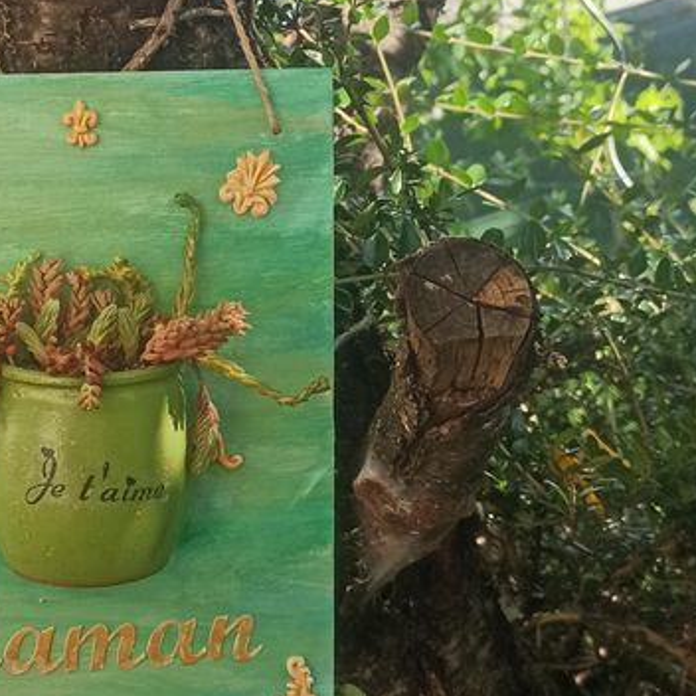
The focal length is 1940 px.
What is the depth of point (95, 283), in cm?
83.8
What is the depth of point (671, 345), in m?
1.144
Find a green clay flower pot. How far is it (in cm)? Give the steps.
Location: (86, 475)
Opposite edges: (56, 586), (113, 372)
Apparent span = √((113 − 56)² + (586 − 372)²) = 221 px
Real span ≈ 9.5 cm
Depth = focal length × real span ÷ apparent span = 1940 × 9.5 ÷ 221 = 83.4 cm
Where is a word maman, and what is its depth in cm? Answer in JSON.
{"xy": [84, 645], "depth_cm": 86.2}
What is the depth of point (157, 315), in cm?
84.4
